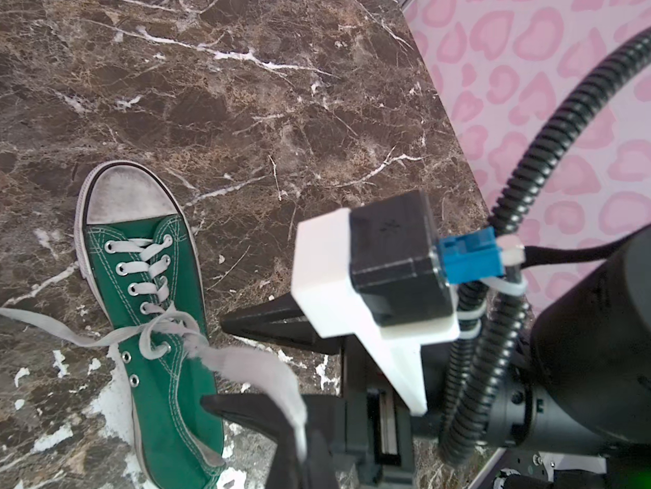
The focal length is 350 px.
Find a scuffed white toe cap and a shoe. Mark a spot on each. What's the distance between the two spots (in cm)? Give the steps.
Scuffed white toe cap: at (125, 197), depth ≈ 29.1 cm
Shoe: at (136, 249), depth ≈ 28.3 cm
Gap in the image plane ≈ 4.2 cm
Depth gap = 29.1 - 28.3 = 0.8 cm
Distance = sqrt(gap in the image plane^2 + depth gap^2) = sqrt(4.2^2 + 0.8^2) = 4.3 cm
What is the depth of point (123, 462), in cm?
27.7
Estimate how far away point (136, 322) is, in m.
0.276
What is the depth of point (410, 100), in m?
0.609
